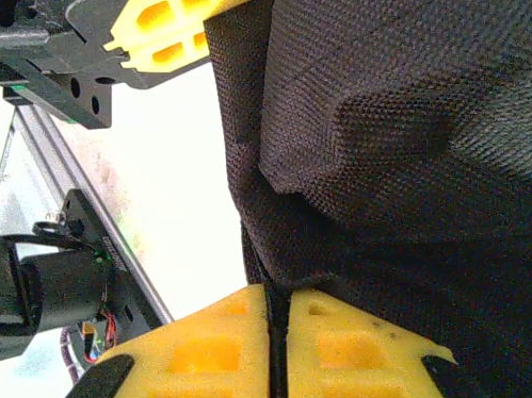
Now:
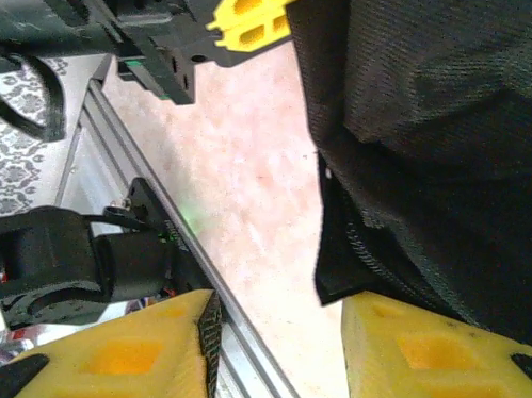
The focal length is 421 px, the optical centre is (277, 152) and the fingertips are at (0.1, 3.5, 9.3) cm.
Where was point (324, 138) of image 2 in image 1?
[242, 187]
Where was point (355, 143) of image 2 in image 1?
[272, 193]
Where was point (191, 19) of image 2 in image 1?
[79, 39]
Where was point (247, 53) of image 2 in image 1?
[166, 74]
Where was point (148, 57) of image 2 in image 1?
[34, 82]
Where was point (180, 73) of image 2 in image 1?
[86, 97]
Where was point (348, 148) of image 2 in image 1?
[266, 199]
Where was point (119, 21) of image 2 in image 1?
out of view
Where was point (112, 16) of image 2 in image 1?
out of view
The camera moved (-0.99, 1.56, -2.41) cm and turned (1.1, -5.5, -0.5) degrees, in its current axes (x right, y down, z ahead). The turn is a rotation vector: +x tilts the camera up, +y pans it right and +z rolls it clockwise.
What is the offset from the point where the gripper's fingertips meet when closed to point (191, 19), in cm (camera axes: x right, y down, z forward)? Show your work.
Same point in image 1: (79, 39)
Lens distortion: small
Without the rotation = (79, 39) rotated by (-1.1, 5.5, 0.5) degrees = (128, 50)
Disparity in x = 128 - 191 = -63 px
Pixels from centre = 128 - 277 = -149 px
Depth = (focal length × move right - pixels from centre × move ahead) / disparity = (421 × (-0.99) - (-149) × (-2.41)) / (-63) = (-416.79 - 359.09) / (-63) = -775.88 / (-63) = 12.3 cm
Right of the camera = (x - centre x) × depth / focal length = (191 - 277) × 12.3 / 421 = -2.5 cm
Down from the camera = (y - centre y) × depth / focal length = (19 - 152) × 12.3 / 421 = -3.9 cm
From the fingertips = (right, down, depth) - fingertips = (-2.5, -3.9, 12.3) - (0.1, 3.5, 9.3) = (-2.6, -7.4, 3.0) cm
Between the fingers? no
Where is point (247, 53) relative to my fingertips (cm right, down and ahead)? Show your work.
Same point in image 1: (166, 74)
Lens distortion: small
Without the rotation = (166, 74) rotated by (-1.1, 5.5, 0.5) degrees = (209, 83)
Disparity in x = 209 - 247 = -38 px
Pixels from centre = 209 - 277 = -68 px
Depth = (focal length × move right - pixels from centre × move ahead) / disparity = (421 × (-0.99) - (-68) × (-2.41)) / (-38) = (-416.79 - 163.88) / (-38) = -580.67 / (-38) = 15.3 cm
Right of the camera = (x - centre x) × depth / focal length = (247 - 277) × 15.3 / 421 = -1.1 cm
Down from the camera = (y - centre y) × depth / focal length = (53 - 152) × 15.3 / 421 = -3.6 cm
From the fingertips = (right, down, depth) - fingertips = (-1.1, -3.6, 15.3) - (0.1, 3.5, 9.3) = (-1.2, -7.1, 6.0) cm
Between the fingers? no
